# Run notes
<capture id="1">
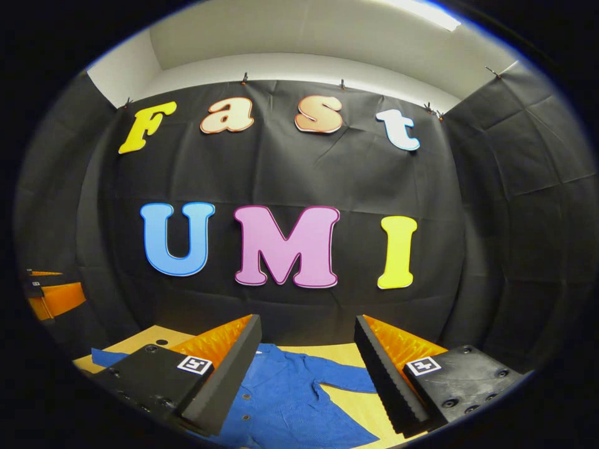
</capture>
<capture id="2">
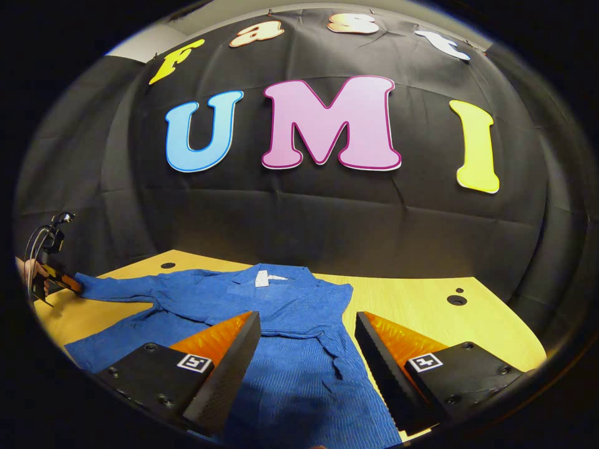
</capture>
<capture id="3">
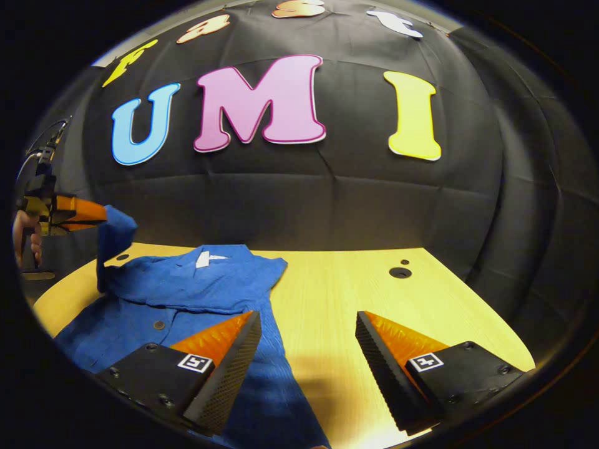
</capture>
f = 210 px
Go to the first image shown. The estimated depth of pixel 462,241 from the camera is 70.8 cm.
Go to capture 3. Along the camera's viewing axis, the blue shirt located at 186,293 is 32.8 cm out.
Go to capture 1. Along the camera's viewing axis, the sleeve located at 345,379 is 42.0 cm out.
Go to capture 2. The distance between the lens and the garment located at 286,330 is 29.0 cm.
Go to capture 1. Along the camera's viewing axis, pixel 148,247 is 60.5 cm out.
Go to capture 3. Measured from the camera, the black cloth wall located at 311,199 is 49.4 cm away.
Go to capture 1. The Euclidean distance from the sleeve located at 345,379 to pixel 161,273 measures 77.2 cm.
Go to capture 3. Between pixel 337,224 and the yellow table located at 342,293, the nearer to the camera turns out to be the yellow table located at 342,293.
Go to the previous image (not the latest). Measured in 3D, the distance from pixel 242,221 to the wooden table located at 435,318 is 56.8 cm.
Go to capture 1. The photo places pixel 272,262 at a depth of 63.8 cm.
